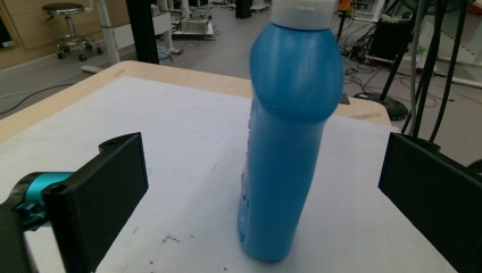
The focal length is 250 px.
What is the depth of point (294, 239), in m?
0.221
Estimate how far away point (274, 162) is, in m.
0.142
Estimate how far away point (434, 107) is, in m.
1.856
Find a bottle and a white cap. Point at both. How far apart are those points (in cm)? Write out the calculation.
Bottle: pixel (294, 60), depth ≈ 12.1 cm
White cap: pixel (300, 14), depth ≈ 12.2 cm
Difference in the image plane ≈ 2.4 cm
Depth difference = 12.2 − 12.1 = 0.1 cm
Straight-line distance = √(difference in the image plane² + depth difference²) = √(2.4² + 0.1²) = 2.4 cm
